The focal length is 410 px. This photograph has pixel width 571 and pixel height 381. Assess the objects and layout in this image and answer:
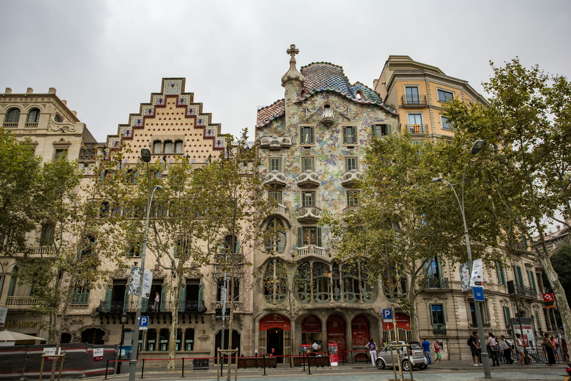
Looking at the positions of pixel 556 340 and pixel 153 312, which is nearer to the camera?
pixel 153 312

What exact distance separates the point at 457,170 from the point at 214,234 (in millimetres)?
19317

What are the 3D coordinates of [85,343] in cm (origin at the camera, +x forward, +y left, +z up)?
(2211, 1079, -824)

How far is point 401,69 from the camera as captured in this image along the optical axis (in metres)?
41.2

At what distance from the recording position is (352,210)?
30953mm

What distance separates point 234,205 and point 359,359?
20474 millimetres

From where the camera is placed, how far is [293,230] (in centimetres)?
3478

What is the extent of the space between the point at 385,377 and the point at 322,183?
2069 centimetres

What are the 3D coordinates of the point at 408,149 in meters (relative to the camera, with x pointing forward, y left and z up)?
(28.94, -8.66, 2.92)

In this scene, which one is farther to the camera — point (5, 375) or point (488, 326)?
point (488, 326)

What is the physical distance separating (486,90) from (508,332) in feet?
76.5

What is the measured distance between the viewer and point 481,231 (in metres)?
25.0

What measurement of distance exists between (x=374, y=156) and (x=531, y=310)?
2585 centimetres

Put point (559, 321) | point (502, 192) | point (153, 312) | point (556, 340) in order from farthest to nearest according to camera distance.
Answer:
point (559, 321), point (556, 340), point (153, 312), point (502, 192)

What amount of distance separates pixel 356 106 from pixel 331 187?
8852 millimetres

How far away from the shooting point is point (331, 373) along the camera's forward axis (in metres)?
20.6

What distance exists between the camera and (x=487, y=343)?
86.3 feet

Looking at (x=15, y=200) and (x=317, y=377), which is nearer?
(x=317, y=377)

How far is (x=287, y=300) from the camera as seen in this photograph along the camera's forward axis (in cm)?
3206

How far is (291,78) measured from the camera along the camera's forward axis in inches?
1564

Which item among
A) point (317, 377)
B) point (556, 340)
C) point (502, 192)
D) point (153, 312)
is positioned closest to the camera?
point (317, 377)

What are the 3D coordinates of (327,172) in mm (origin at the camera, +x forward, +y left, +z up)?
(37125, -3812, 1634)

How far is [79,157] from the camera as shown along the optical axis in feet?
118
